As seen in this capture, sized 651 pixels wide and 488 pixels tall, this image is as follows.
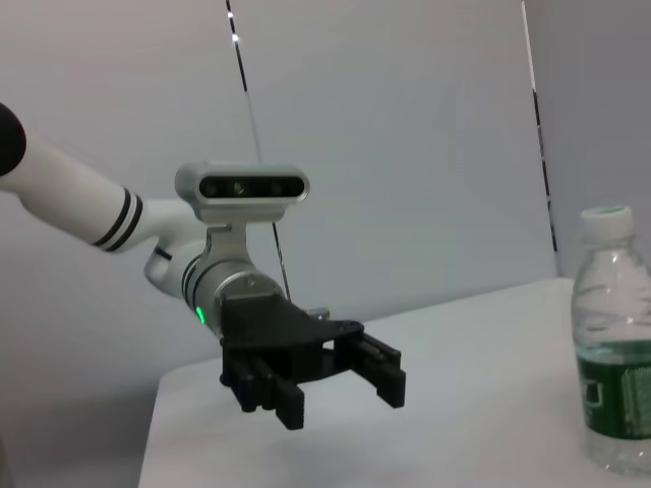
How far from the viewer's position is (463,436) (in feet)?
1.66

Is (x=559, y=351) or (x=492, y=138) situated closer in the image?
(x=559, y=351)

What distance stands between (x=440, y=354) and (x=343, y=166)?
30.1 cm

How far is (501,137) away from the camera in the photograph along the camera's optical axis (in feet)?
2.91

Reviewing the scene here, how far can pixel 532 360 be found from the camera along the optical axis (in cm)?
63.7

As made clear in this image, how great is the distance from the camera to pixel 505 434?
498 mm

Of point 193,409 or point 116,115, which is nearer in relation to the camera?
point 193,409

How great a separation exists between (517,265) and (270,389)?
0.64m

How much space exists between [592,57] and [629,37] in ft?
0.23

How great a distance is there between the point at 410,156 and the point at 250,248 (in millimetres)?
259

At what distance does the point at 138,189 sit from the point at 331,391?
378 mm

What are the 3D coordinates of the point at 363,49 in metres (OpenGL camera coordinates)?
(0.042, 0.266, -0.838)

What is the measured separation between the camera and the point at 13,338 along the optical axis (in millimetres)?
806

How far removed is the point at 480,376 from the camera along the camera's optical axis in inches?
24.39

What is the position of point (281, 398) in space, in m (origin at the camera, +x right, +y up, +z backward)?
(-0.029, -0.088, -0.354)

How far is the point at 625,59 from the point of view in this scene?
69.6 centimetres

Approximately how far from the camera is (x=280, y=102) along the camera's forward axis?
831 millimetres

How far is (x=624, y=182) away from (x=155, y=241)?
0.59 metres

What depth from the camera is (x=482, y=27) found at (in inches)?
33.81

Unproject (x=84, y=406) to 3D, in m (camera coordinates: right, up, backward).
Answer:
(-0.331, -0.216, -0.833)

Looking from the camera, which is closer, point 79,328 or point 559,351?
point 559,351
